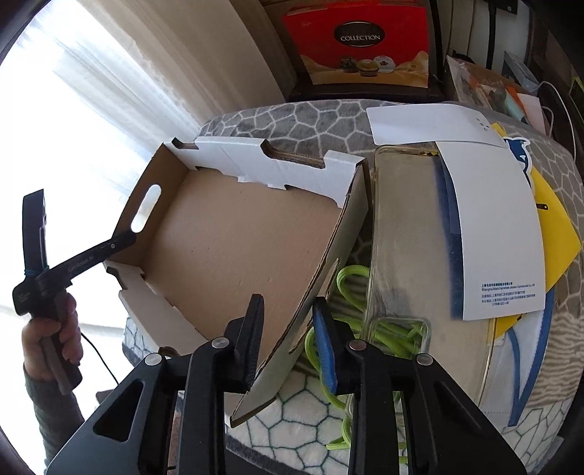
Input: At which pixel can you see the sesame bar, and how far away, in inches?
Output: I don't see a sesame bar.
Input: How far is the spot at 154,184 from me, looking through this camera? Use inches. A rough figure will do.
Output: 10 inches
Input: Give a pixel on a grey patterned blanket, and its distance along the optical axis in inches.
Output: 292,117, 10 inches
Input: The spot at 382,262 — depth? Use inches. A rough figure will do.
Output: 4 inches
